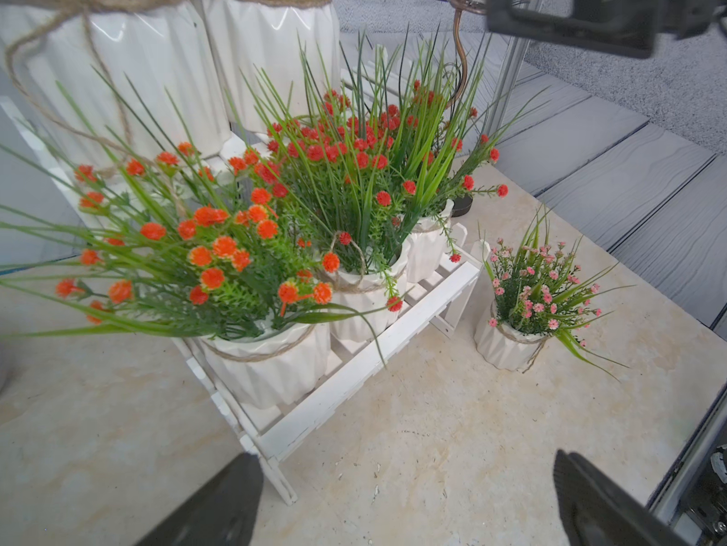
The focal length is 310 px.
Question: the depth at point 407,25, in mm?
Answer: It's about 579 millimetres away.

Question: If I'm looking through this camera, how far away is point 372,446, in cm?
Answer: Maybe 34.9 centimetres.

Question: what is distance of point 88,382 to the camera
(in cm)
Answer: That's 39.1 centimetres.

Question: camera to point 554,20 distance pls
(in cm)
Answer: Somewhere near 13.7 centimetres.

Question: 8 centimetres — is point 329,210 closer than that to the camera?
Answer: no

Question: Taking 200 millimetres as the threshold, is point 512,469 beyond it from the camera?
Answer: yes

